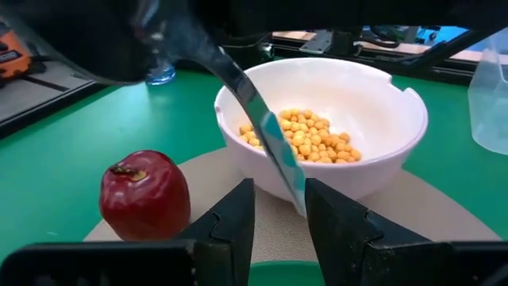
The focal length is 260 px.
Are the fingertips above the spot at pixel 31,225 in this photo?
Yes.
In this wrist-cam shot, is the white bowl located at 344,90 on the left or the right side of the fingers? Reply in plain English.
To bring the tool in line with the white bowl located at 344,90, nudge it right.
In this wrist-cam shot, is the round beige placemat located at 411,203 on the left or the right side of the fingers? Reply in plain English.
To bring the tool in line with the round beige placemat located at 411,203, nudge it right.
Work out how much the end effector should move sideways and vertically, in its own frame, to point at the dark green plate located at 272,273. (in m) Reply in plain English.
To center the dark green plate located at 272,273 on the tool axis, the gripper moves 0.001 m right and 0.084 m down.
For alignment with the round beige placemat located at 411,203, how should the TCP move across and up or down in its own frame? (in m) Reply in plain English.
The sideways and vertical offset from the gripper's axis to the round beige placemat located at 411,203 is 0.143 m right and 0.085 m down.
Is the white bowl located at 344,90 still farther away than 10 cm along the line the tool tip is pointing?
Yes
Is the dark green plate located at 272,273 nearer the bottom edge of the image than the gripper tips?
Yes.
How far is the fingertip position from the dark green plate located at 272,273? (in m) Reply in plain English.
The dark green plate located at 272,273 lies roughly 0.092 m from the fingertips.
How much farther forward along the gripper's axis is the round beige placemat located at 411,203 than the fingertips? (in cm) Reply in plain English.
The along-axis distance from the fingertips to the round beige placemat located at 411,203 works out to 12.2 cm.
